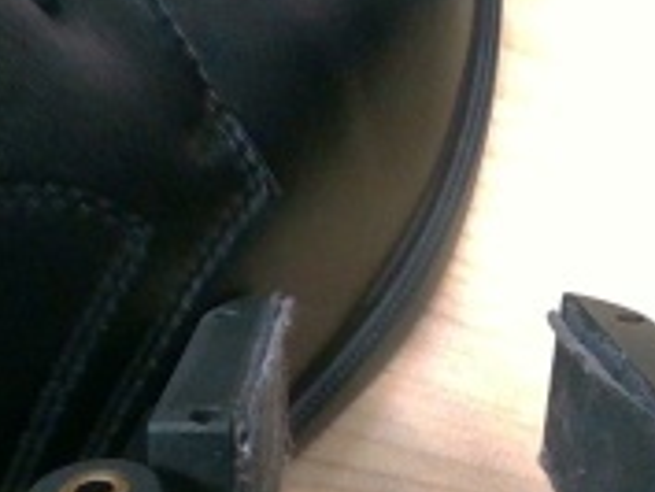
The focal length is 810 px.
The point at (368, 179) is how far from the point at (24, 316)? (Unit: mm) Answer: 53 millimetres
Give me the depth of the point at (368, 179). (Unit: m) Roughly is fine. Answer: It's roughly 0.11 metres from the lens.
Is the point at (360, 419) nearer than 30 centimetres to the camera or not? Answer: yes
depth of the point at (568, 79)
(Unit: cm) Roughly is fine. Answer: Roughly 18 centimetres.
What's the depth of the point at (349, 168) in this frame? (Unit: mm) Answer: About 106 millimetres from the camera.
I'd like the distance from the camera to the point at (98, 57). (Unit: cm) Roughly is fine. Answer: 8 centimetres, roughly.
